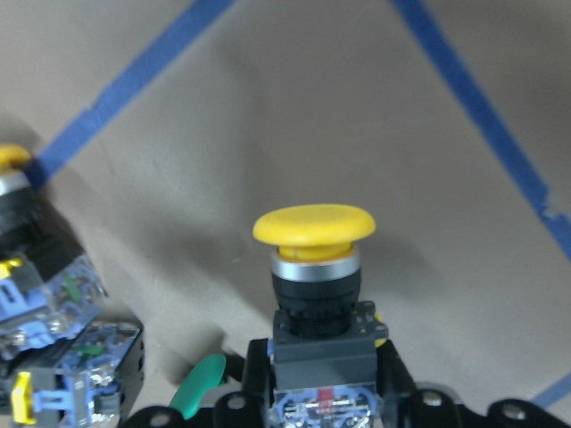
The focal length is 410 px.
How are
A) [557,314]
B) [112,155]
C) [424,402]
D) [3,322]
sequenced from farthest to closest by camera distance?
[557,314] > [112,155] > [3,322] > [424,402]

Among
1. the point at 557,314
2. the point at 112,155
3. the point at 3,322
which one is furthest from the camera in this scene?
the point at 557,314

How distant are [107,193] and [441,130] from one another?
144 mm

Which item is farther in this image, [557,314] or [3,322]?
[557,314]

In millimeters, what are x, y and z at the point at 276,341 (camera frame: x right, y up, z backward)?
(-4, -41, -134)

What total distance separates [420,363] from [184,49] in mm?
178

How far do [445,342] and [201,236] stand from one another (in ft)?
0.415

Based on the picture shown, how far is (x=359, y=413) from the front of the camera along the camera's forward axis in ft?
0.454

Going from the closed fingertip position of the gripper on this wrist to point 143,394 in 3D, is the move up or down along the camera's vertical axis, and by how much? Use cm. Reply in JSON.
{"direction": "down", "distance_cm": 3.0}

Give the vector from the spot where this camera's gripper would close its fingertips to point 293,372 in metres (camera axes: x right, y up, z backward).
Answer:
(-0.010, 0.007, 0.027)

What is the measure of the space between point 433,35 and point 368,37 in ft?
0.086

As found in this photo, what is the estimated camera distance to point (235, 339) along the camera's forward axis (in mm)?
195

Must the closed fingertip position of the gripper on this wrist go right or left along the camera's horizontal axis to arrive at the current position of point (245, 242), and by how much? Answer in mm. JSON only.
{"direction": "left", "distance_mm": 31}

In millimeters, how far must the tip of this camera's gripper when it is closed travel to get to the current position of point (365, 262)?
51

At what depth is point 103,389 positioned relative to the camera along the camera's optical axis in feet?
0.533

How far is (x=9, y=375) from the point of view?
0.524 ft

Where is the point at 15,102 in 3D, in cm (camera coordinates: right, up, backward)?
(-11.0, 4.6, -16.7)

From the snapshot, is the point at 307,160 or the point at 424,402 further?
the point at 307,160

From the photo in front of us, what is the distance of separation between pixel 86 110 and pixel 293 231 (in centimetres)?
10.4

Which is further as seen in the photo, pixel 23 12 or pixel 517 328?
pixel 517 328

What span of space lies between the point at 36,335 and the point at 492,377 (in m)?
0.206

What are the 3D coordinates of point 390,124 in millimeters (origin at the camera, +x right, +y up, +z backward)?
(43, 38, -173)

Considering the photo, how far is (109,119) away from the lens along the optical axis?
169 mm

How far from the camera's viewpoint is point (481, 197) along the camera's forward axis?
182 mm

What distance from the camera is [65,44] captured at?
0.162 meters

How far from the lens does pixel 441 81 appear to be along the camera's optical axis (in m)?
0.169

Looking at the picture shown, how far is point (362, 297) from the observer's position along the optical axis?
0.630 ft
